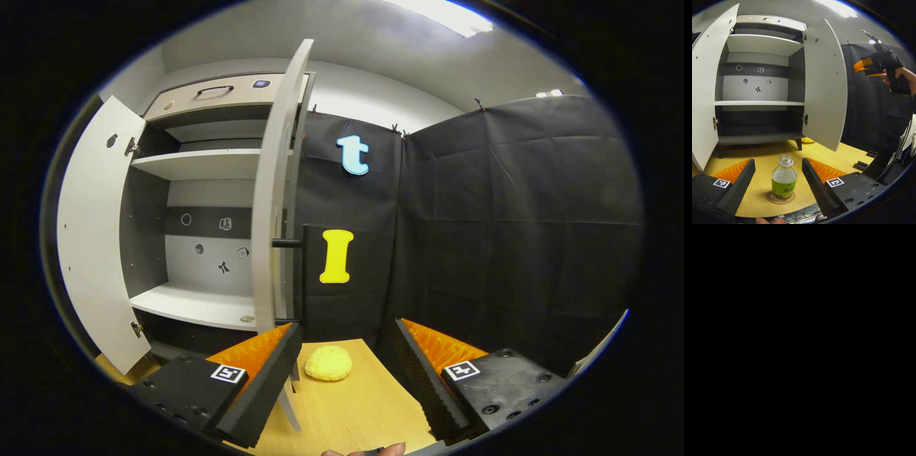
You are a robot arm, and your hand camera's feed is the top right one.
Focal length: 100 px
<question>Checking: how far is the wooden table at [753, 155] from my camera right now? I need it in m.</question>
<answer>Approximately 0.444 m.</answer>
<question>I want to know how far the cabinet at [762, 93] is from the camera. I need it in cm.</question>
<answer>The cabinet at [762, 93] sits about 66.7 cm away.</answer>
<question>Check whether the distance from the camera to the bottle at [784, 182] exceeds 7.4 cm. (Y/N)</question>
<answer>Y</answer>
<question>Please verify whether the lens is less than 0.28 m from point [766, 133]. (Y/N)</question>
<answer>N</answer>
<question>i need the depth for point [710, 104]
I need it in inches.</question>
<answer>The camera is 9.5 in from point [710, 104].</answer>
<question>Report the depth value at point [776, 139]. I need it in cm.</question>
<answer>Around 47.0 cm.</answer>
